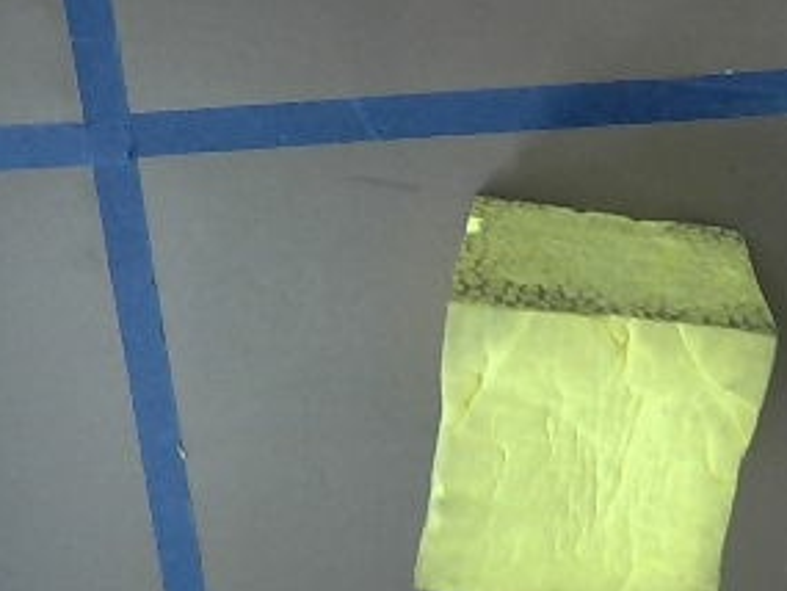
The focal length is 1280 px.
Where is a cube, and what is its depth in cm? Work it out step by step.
Position in the image: (597, 415)
Edges: (444, 394), (753, 435)
Size in the image = sqrt((753 - 444)^2 + (435 - 394)^2) = 312 px
Real size: about 5.6 cm
Distance from the camera = focal length * real size / size in the image = 1280 * 5.6 / 312 = 23.0 cm
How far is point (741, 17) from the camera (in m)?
0.27
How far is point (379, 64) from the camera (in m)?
0.27
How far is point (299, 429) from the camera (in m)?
0.30
